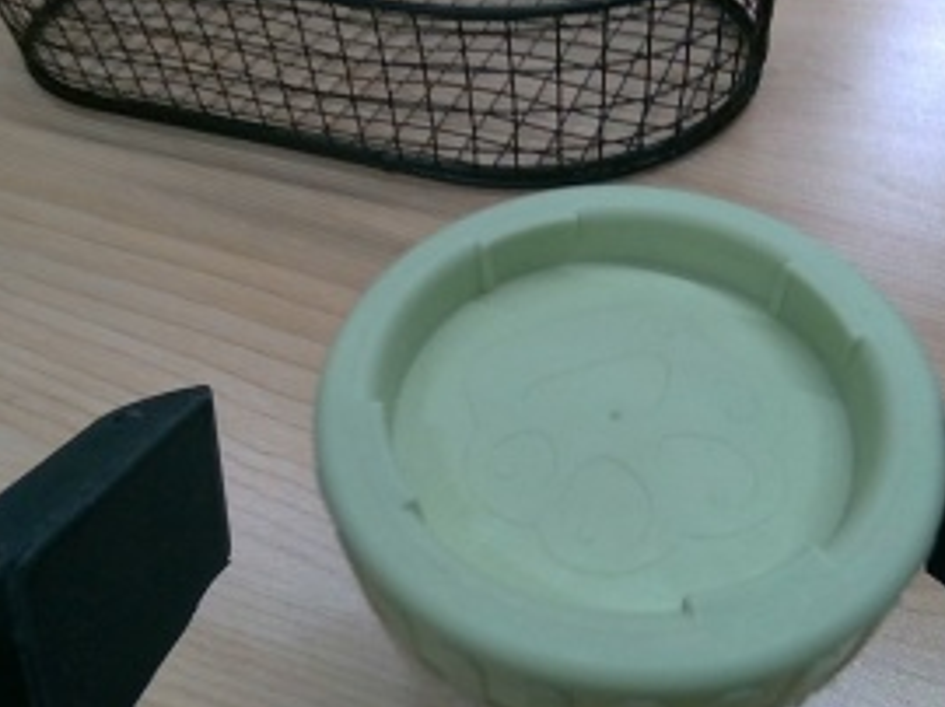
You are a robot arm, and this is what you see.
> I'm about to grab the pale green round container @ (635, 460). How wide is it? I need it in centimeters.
About 7.8 cm
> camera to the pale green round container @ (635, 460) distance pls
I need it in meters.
About 0.100 m
